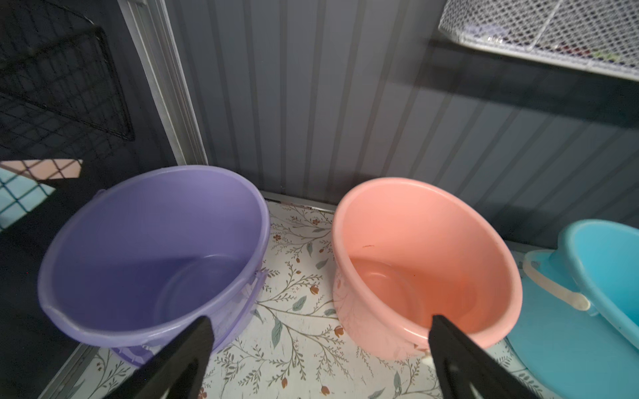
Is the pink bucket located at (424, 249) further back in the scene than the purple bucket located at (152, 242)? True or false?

True.

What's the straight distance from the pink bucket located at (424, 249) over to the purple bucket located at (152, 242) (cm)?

42.5 cm.

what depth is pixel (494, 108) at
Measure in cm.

36.3 cm.

